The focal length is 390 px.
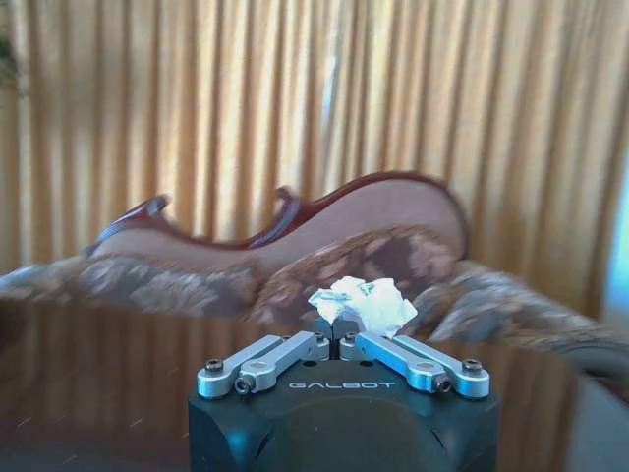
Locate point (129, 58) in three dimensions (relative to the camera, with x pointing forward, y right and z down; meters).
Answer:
(2.138, -1.016, -1.009)

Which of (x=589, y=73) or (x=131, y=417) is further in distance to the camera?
(x=589, y=73)

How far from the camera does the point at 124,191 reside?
7.434 ft

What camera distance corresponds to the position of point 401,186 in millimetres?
1610

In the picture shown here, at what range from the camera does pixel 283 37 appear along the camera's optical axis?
2.075 meters

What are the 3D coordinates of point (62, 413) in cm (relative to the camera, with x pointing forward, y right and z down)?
(30.0, -19.5, 13.8)

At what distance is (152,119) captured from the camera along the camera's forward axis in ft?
7.182

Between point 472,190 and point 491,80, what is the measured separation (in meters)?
0.596

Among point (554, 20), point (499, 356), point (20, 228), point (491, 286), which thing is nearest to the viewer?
point (499, 356)

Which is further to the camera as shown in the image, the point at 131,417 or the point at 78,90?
the point at 78,90

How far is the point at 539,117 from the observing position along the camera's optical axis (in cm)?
207.1

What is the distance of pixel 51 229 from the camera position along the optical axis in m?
2.288

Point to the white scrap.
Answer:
(360,304)

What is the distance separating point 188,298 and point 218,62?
1.372 m

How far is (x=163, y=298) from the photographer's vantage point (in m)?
1.440

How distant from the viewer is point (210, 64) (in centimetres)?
211.1

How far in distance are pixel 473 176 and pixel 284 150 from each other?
105.5 centimetres

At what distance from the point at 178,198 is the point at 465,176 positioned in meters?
1.631
